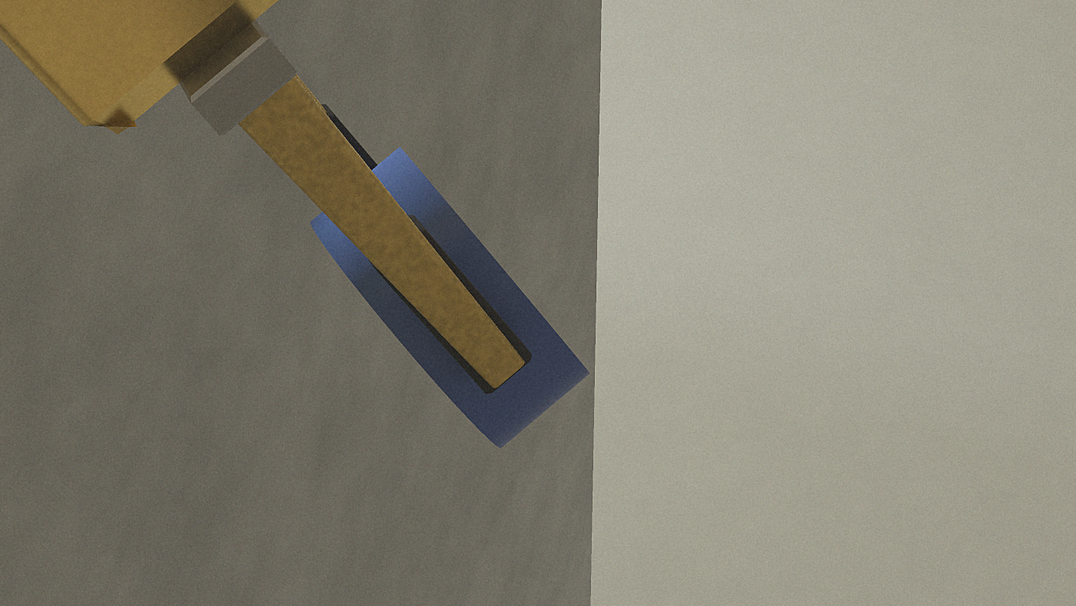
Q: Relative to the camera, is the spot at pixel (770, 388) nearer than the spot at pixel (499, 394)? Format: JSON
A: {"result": false}
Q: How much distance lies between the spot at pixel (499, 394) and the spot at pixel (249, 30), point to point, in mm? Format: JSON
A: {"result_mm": 90}
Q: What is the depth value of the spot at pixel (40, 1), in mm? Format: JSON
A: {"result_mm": 192}
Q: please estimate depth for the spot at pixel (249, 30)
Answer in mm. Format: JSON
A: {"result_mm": 203}
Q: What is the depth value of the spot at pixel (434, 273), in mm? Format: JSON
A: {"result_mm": 250}
